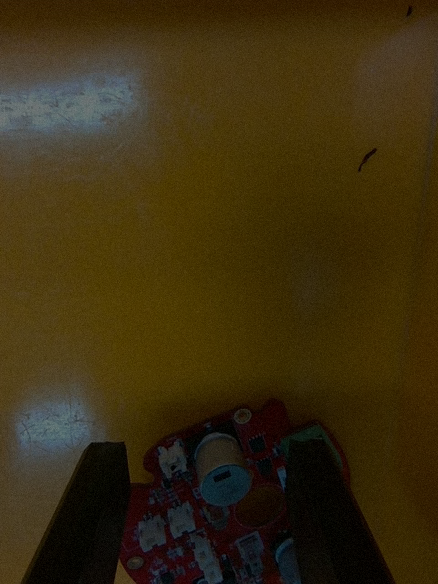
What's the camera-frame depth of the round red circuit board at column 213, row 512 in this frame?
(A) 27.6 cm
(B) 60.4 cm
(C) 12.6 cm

(C) 12.6 cm

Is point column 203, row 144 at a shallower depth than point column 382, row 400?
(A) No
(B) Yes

(B) Yes

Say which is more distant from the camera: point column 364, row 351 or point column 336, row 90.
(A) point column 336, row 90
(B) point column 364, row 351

(B) point column 364, row 351

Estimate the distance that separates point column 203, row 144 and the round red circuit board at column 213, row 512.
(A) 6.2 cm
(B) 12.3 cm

(B) 12.3 cm

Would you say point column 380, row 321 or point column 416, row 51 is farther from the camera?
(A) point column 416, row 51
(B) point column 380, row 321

(B) point column 380, row 321

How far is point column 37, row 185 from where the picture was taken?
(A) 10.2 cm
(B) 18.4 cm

(A) 10.2 cm

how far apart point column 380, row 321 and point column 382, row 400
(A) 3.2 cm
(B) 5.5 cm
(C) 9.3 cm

(A) 3.2 cm

